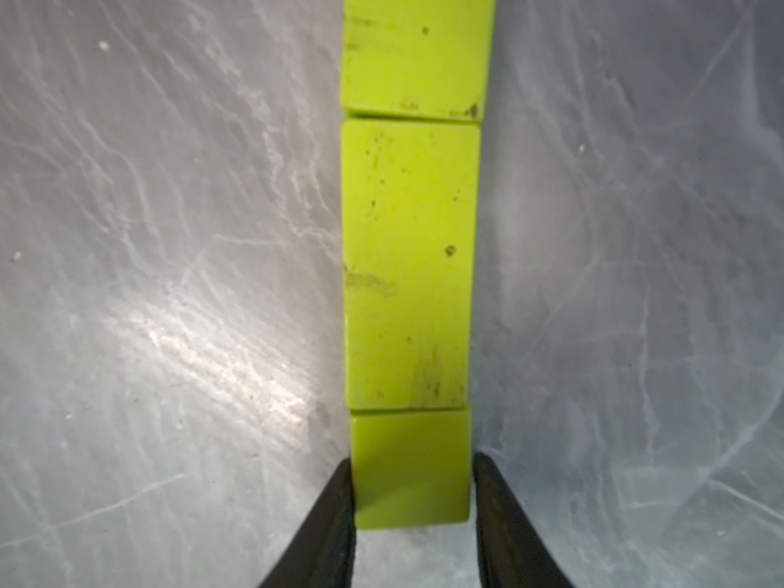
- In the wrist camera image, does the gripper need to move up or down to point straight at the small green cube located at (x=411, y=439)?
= up
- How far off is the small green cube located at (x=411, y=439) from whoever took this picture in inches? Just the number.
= 3.2
